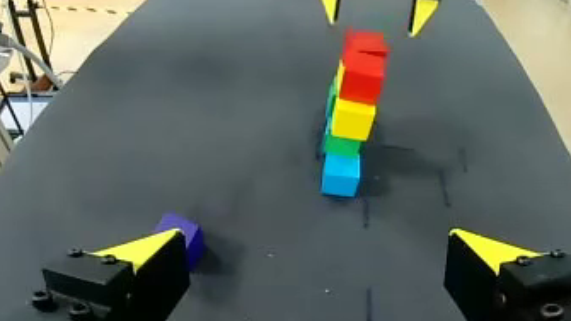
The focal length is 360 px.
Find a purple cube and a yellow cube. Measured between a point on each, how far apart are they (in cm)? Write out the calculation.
Purple cube: pixel (191, 227), depth: about 24.1 cm
Yellow cube: pixel (355, 120), depth: about 28.9 cm
Gap in the image plane: about 14.4 cm
Depth gap = 28.9 - 24.1 = 4.8 cm
Total distance = sqrt(gap in the image plane^2 + depth gap^2) = sqrt(14.4^2 + 4.8^2) = 15.2 cm
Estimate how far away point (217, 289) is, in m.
0.237
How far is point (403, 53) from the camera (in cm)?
53.9
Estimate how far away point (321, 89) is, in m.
0.441
